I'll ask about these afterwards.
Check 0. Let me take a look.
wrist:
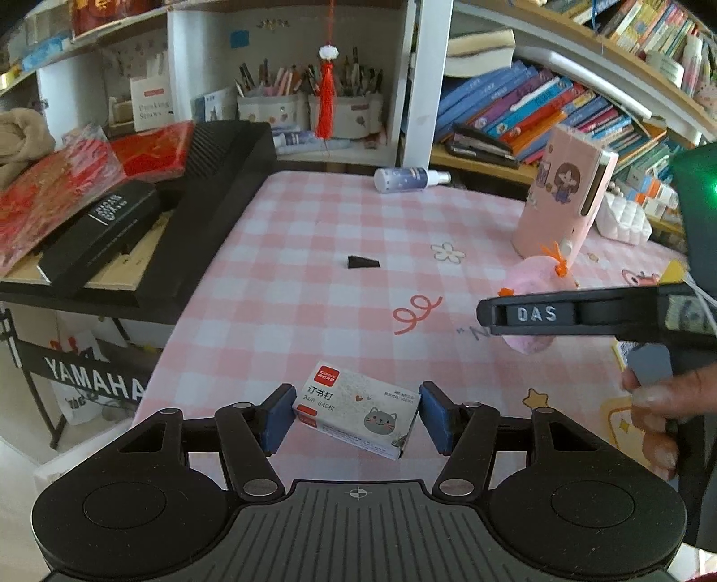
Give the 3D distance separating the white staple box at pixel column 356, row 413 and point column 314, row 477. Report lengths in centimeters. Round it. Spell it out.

eight centimetres

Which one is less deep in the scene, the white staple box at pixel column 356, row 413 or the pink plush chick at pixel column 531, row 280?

the white staple box

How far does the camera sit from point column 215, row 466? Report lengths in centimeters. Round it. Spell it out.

eighteen centimetres

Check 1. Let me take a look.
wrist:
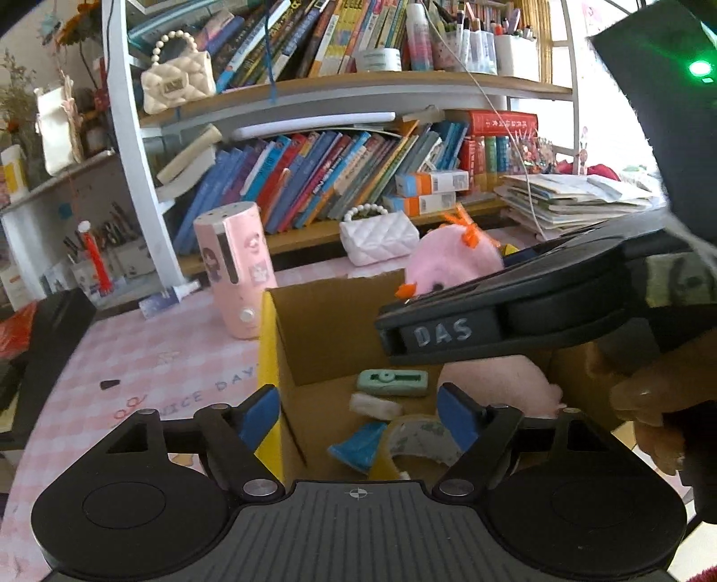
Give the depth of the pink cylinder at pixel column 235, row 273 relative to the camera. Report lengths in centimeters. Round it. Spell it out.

thirty-seven centimetres

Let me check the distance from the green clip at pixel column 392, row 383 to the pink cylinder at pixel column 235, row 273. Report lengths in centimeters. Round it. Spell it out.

twenty-two centimetres

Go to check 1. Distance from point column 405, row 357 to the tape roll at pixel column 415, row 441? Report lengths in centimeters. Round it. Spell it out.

fifteen centimetres

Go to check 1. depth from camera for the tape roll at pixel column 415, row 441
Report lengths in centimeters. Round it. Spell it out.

twenty-four centimetres

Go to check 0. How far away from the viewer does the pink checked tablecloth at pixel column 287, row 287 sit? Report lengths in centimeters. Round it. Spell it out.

thirty centimetres

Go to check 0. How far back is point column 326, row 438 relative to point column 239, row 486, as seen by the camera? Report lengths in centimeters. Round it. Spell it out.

fourteen centimetres

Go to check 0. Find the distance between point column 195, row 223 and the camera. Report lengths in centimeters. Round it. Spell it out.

thirty-one centimetres

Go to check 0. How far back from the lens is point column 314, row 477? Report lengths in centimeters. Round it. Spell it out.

eighteen centimetres

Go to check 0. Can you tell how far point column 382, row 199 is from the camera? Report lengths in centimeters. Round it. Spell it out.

forty-three centimetres

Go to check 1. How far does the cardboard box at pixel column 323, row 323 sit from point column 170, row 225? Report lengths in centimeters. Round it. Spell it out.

forty-seven centimetres

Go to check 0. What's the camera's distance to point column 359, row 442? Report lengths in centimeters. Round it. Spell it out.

thirteen centimetres

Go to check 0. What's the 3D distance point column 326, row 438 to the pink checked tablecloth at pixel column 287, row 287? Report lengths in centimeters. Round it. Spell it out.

fifteen centimetres

